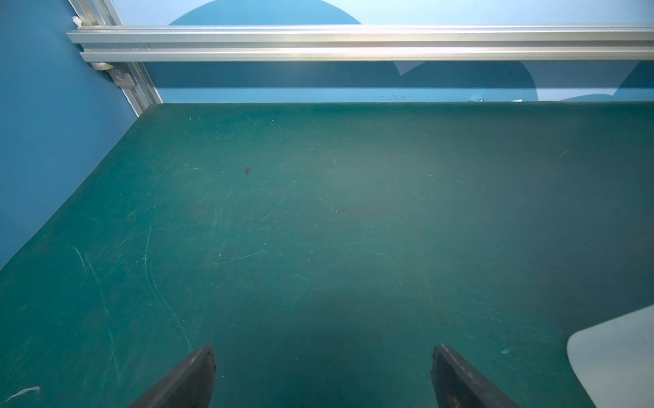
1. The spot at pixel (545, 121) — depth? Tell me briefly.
31.7 cm, roughly.
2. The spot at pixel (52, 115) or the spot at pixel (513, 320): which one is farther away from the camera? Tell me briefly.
The spot at pixel (52, 115) is further away.
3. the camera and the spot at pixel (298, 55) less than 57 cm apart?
yep
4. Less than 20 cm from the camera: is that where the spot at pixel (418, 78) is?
nope
